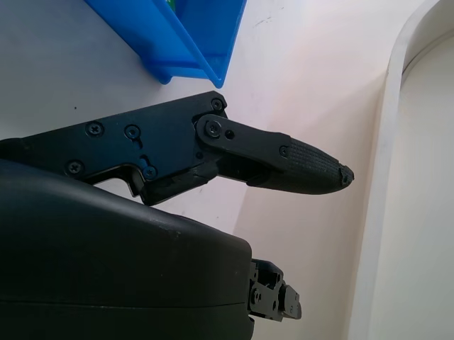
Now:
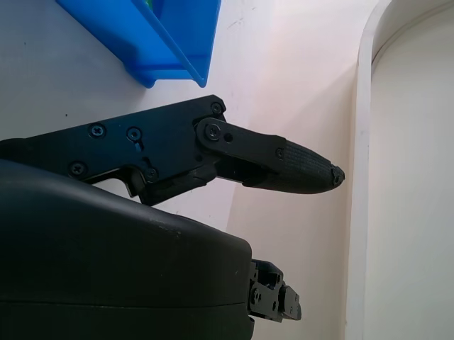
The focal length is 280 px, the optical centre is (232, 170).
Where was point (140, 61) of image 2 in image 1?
[157, 57]
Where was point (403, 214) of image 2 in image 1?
[421, 234]
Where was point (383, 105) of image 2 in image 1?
[411, 118]
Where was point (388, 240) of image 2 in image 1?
[402, 260]
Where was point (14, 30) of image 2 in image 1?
[30, 19]
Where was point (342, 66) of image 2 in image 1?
[371, 74]
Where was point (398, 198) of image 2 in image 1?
[417, 217]
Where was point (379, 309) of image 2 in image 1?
[385, 331]
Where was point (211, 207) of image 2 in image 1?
[219, 208]
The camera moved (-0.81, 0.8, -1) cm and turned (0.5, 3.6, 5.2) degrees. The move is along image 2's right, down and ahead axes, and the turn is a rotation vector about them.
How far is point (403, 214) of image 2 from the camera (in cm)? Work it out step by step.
Match in image 1: (421, 234)
Lens distortion: small
Without the rotation = (421, 234) rotated by (-0.5, -3.6, -5.2) degrees = (402, 218)
Disparity in y = 218 - 214 = 4 px, too small to triangulate
Depth by eye ≈ 63.5 cm
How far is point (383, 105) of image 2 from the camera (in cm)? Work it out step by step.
Match in image 1: (411, 118)
Lens distortion: small
Without the rotation = (411, 118) rotated by (-0.5, -3.6, -5.2) degrees = (382, 108)
Disparity in y = 108 - 105 = 3 px, too small to triangulate
Depth by eye ≈ 73.3 cm
